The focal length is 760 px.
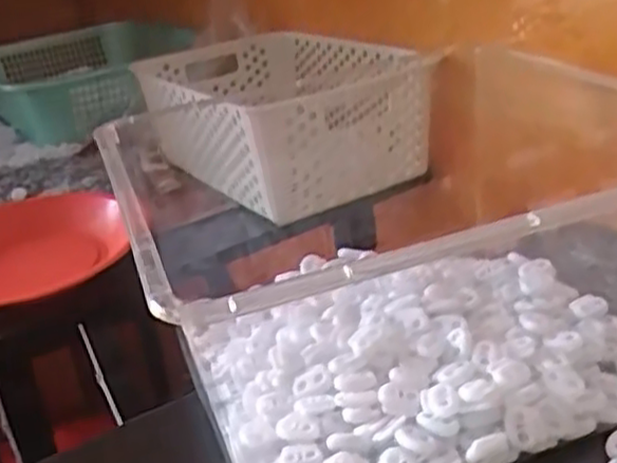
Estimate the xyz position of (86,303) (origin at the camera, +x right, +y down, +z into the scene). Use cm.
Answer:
(-17.0, 5.5, 57.5)

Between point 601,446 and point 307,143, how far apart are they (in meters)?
0.356

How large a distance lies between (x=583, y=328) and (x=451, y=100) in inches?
10.73

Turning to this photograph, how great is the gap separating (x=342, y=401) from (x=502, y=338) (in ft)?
0.336

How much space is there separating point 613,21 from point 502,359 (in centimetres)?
28.4

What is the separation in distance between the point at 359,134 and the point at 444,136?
76mm

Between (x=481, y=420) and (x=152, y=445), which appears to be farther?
(x=152, y=445)

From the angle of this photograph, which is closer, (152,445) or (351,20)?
(152,445)

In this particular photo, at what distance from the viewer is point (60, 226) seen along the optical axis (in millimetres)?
712

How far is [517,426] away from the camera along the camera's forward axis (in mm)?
375

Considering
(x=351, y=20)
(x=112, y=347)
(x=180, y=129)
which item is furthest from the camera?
(x=351, y=20)

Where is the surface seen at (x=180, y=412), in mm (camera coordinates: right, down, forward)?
(-77, 109, 453)

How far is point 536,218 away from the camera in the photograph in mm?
296

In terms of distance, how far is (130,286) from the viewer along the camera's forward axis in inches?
22.12

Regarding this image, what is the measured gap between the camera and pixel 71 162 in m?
0.797

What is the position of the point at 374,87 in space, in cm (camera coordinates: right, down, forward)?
(5.9, -12.9, 67.8)

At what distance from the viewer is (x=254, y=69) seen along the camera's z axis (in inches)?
36.23

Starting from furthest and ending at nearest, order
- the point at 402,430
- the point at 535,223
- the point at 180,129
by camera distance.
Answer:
1. the point at 180,129
2. the point at 402,430
3. the point at 535,223

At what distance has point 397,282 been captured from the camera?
49.3cm

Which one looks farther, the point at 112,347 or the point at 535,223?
the point at 112,347

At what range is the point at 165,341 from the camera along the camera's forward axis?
0.658m

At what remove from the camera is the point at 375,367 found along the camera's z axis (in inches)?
16.37

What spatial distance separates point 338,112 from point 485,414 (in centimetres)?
34.2
